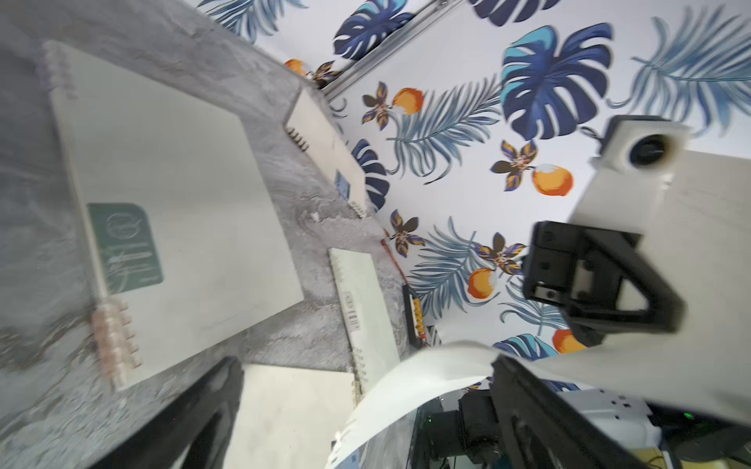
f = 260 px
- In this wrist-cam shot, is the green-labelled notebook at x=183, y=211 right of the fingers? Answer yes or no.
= No.
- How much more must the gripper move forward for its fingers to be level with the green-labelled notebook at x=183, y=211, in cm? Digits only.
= 17.3
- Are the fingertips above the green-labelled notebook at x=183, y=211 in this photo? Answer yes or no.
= No.
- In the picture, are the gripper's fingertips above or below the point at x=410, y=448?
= Above.
